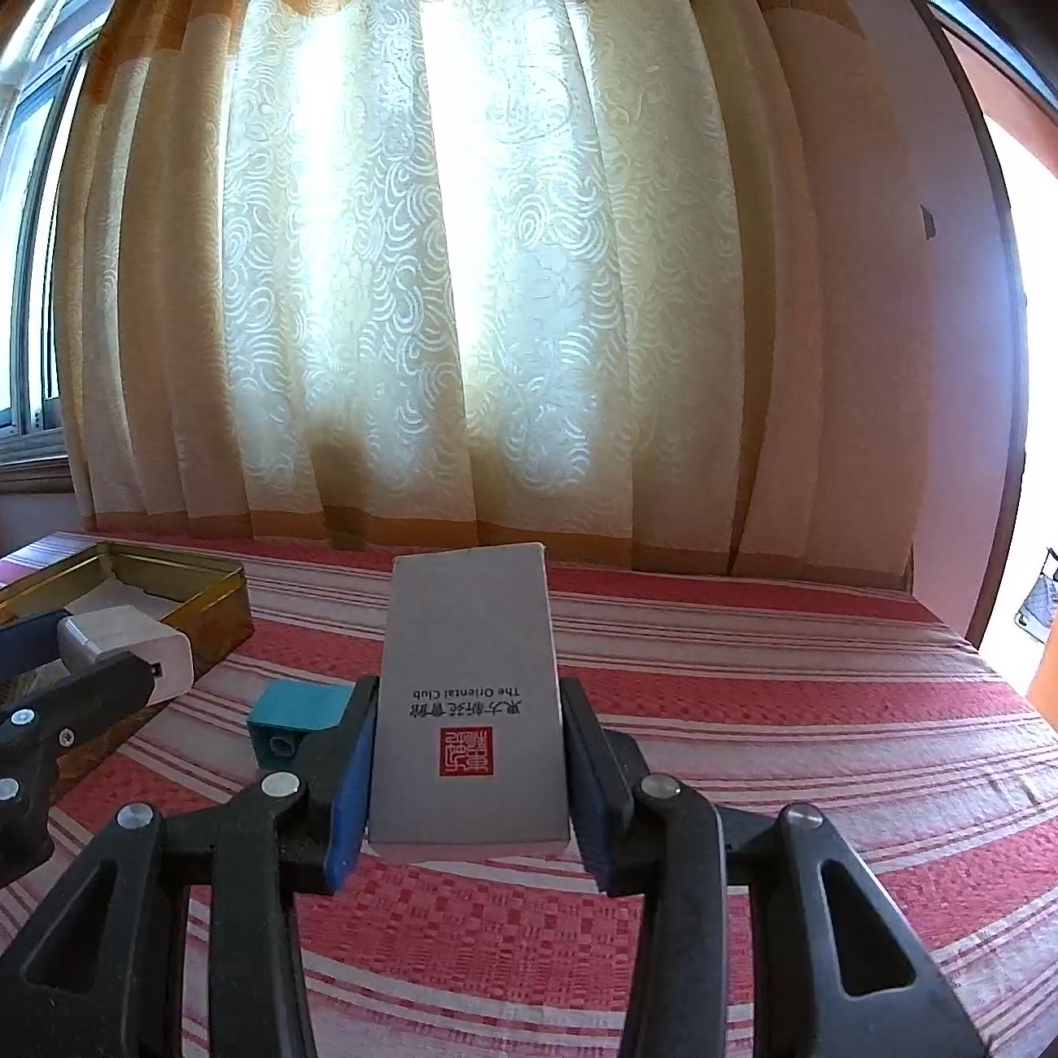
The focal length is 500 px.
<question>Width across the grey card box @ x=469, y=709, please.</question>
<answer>Approximately 4.0 cm</answer>
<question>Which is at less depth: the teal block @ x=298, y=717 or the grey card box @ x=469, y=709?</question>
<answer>The grey card box</answer>
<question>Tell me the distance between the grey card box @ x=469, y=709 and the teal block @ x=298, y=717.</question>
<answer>Approximately 14.6 cm</answer>
